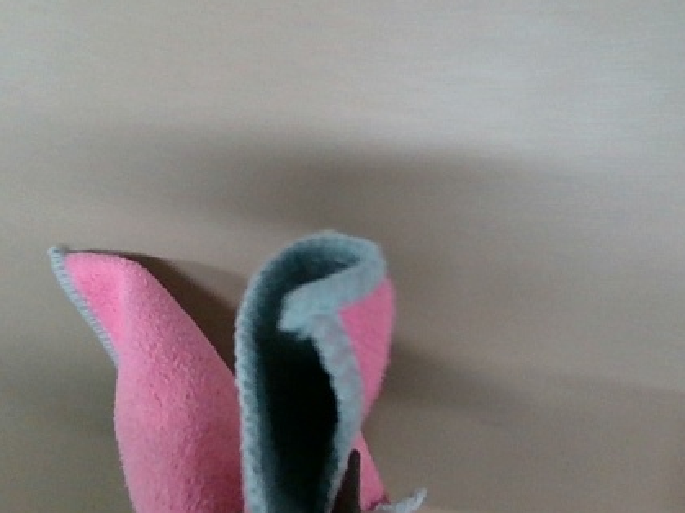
(1) Give the depth of pixel <285, 156> relative to the camera.
Solution: 10.1 inches
(2) Find the real distance, not the image one, between pixel <577, 226> and the cloth at <259, 394>.
Solution: 6.9 inches
(3) When you look at this picture and think about how far things are from the camera, which would you say is nearer, the cloth at <259, 394> or pixel <196, 102>?
Solution: The cloth at <259, 394>
(4) What's the range from the camera to pixel <277, 12>?
Solution: 9.7 inches
(5) Taking depth into account, what's the distance between pixel <285, 156> and pixel <277, 12>?
Solution: 2.2 inches
(6) How far away from the viewer does pixel <332, 289> sit?
Solution: 4.4 inches
